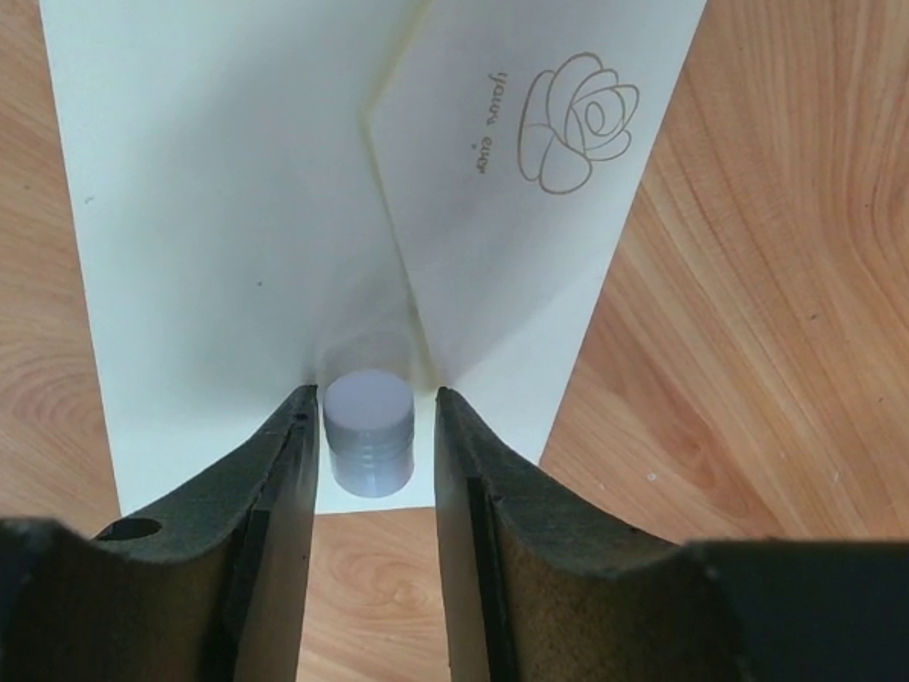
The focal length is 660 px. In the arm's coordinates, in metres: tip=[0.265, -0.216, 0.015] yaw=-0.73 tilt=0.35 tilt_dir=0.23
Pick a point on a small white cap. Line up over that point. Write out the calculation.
Small white cap: at (367, 407)
Spot straight below the gripper: (375, 400)
Error right in the image: about -0.003 m
Error up in the image: about 0.004 m
Image right, in the arm's axes = (cos(yaw), sin(yaw)) = (cos(-0.73), sin(-0.73)) = (0.745, -0.667)
Image up, in the arm's axes = (-sin(yaw), cos(yaw)) = (0.667, 0.745)
Move = error right * image right + error up * image up = -0.003 * (0.745, -0.667) + 0.004 * (0.667, 0.745) = (0.000, 0.005) m
Goal = tip + move = (0.265, -0.216) + (0.000, 0.005) = (0.265, -0.211) m
Length of the move = sqrt(0.000^2 + 0.005^2) = 0.005 m
Lined up already (within 0.02 m)? 0.005 < 0.02, so yes
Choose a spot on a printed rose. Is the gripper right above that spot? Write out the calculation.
Printed rose: at (577, 110)
Spot straight below the gripper: (375, 400)
Error right in the image: about 0.040 m
Error up in the image: about 0.062 m
Image right, in the arm's axes = (cos(yaw), sin(yaw)) = (cos(-0.73), sin(-0.73)) = (0.745, -0.667)
Image up, in the arm's axes = (-sin(yaw), cos(yaw)) = (0.667, 0.745)
Move = error right * image right + error up * image up = 0.040 * (0.745, -0.667) + 0.062 * (0.667, 0.745) = (0.071, 0.020) m
Goal = tip + move = (0.265, -0.216) + (0.071, 0.020) = (0.336, -0.196) m
Length of the move = sqrt(0.071^2 + 0.020^2) = 0.074 m
Lined up (within 0.02 m)? 0.074 >= 0.02, so no
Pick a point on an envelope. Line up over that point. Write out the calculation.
Envelope: at (358, 119)
Spot straight below the gripper: (375, 400)
Error right in the image: about -0.003 m
Error up in the image: about 0.062 m
Image right, in the arm's axes = (cos(yaw), sin(yaw)) = (cos(-0.73), sin(-0.73)) = (0.745, -0.667)
Image up, in the arm's axes = (-sin(yaw), cos(yaw)) = (0.667, 0.745)
Move = error right * image right + error up * image up = -0.003 * (0.745, -0.667) + 0.062 * (0.667, 0.745) = (0.039, 0.048) m
Goal = tip + move = (0.265, -0.216) + (0.039, 0.048) = (0.304, -0.168) m
Length of the move = sqrt(0.039^2 + 0.048^2) = 0.062 m
Lined up already (within 0.02 m)? 0.062 >= 0.02, so no
